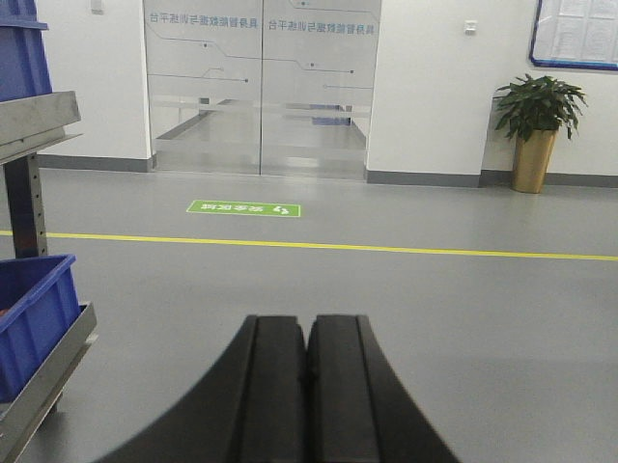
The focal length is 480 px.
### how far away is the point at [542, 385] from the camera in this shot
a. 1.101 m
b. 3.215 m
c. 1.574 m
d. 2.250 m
c

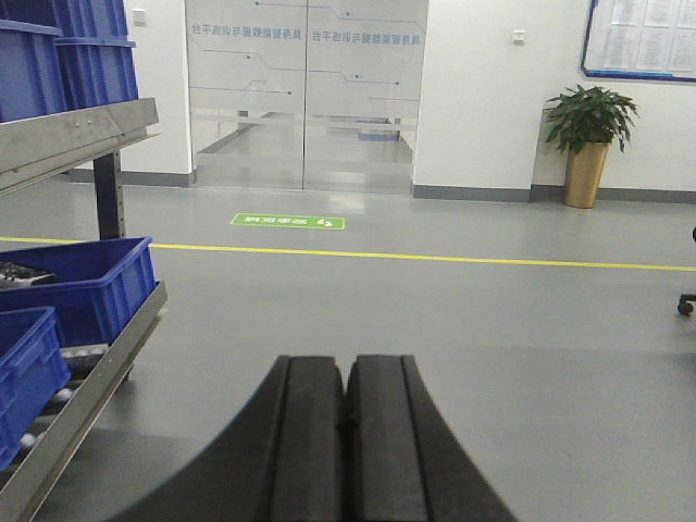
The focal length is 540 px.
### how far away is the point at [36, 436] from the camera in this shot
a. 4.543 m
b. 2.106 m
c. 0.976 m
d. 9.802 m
c

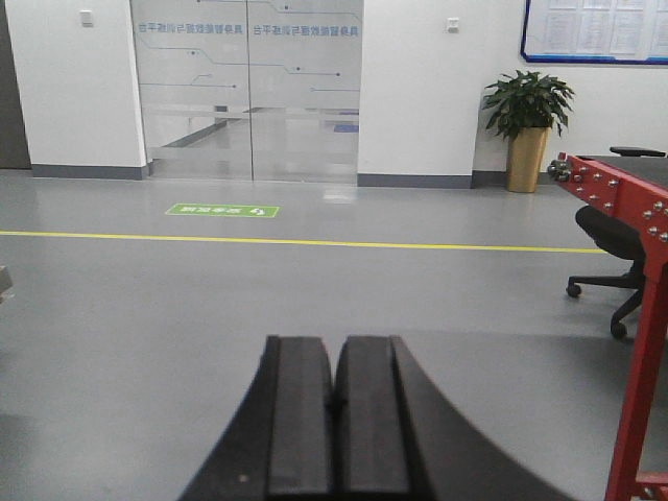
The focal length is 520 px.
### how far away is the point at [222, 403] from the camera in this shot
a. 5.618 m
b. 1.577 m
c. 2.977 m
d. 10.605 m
b

